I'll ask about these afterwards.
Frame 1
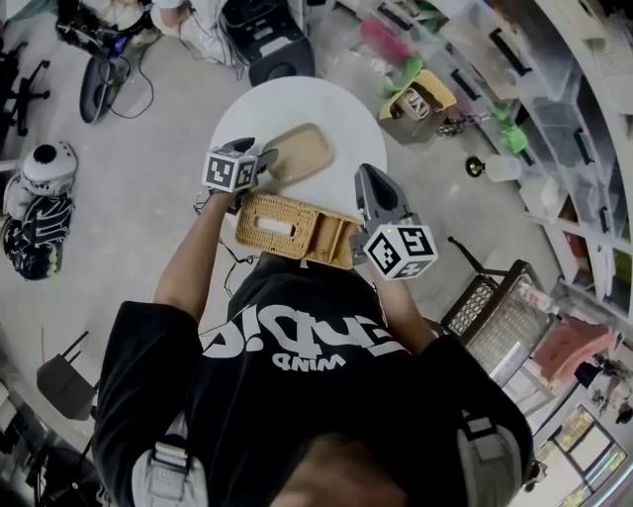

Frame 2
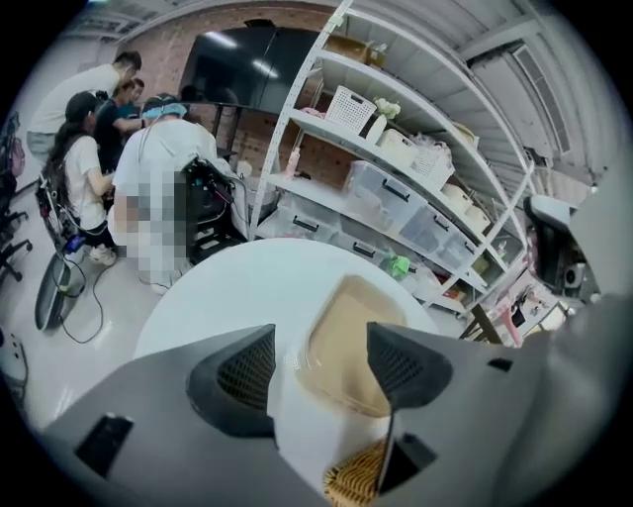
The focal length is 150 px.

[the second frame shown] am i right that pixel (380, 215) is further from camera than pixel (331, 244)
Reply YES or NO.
NO
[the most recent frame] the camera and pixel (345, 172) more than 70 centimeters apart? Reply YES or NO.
YES
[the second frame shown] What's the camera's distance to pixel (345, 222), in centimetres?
about 113.1 centimeters
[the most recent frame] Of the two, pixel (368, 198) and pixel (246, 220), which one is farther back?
pixel (368, 198)
